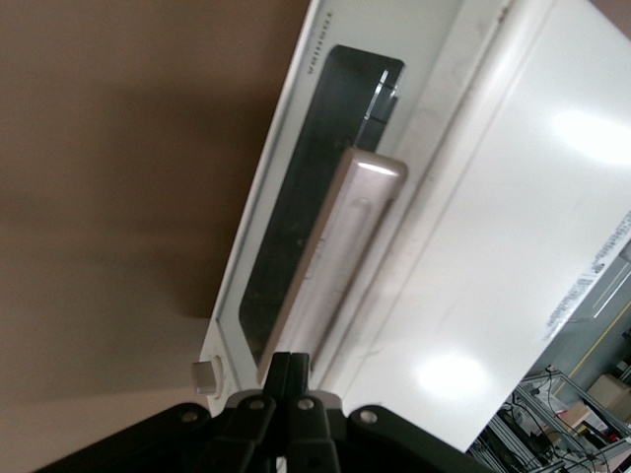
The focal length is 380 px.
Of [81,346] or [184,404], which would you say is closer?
[184,404]

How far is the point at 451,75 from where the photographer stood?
14.9cm

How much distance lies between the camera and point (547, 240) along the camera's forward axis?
0.689 feet

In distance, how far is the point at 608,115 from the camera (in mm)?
176

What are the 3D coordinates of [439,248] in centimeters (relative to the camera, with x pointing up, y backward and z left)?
(-0.5, -17.1, -5.4)

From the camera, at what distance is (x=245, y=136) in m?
0.32

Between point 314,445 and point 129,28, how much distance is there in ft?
0.91

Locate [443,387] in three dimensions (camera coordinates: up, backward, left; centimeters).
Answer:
(-9.9, -24.8, -8.1)

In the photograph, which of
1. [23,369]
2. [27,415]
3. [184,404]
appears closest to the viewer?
[184,404]

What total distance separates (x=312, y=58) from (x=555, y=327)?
26.4 centimetres

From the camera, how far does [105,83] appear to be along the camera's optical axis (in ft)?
0.84

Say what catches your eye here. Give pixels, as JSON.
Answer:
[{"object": "oven door", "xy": [296, 246]}]

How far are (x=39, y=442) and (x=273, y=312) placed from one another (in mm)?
327

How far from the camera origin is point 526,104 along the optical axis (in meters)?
0.15

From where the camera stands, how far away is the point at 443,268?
180 mm

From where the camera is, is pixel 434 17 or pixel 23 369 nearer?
pixel 434 17

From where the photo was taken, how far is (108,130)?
0.27 m

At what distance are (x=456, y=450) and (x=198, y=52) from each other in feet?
0.94
